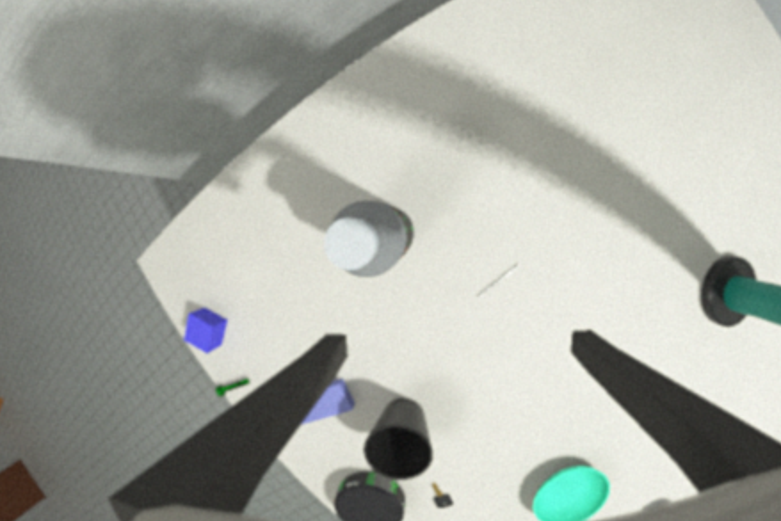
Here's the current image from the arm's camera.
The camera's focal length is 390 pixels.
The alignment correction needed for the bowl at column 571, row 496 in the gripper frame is 16.0 cm to the right and 31.9 cm down.
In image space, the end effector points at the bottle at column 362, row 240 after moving up.
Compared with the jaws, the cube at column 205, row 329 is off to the left.
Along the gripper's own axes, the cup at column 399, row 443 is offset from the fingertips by 5.4 cm to the left, 20.3 cm down and 22.2 cm forward.
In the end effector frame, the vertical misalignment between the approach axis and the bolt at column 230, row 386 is 15.7 cm down.
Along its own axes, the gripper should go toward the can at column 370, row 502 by 9.0 cm to the left and 28.4 cm down.
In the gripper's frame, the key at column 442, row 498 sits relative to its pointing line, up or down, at 30.5 cm down.
